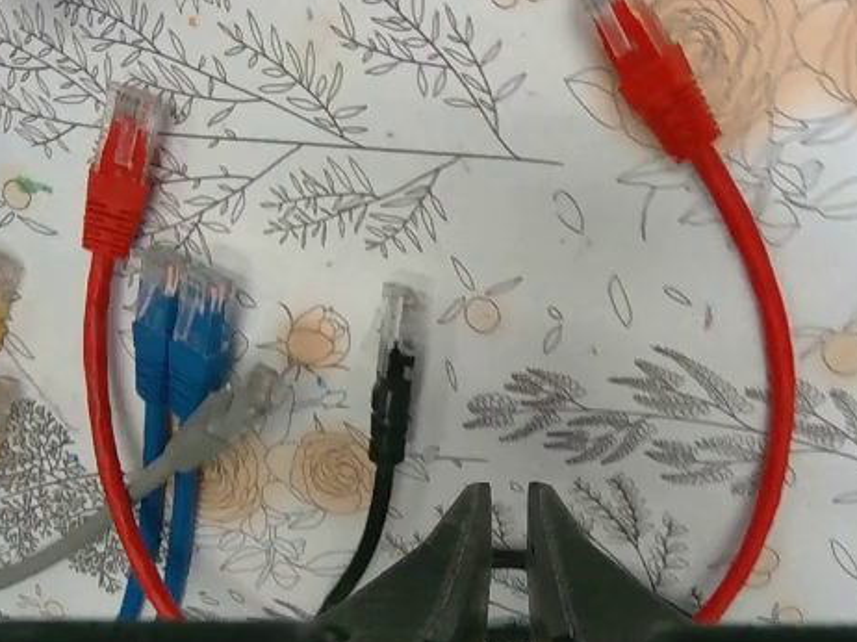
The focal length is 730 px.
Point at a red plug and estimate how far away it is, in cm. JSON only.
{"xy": [659, 86], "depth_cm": 14.9}
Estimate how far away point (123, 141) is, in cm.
17.7
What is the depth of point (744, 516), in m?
0.193
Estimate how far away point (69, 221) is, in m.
0.196
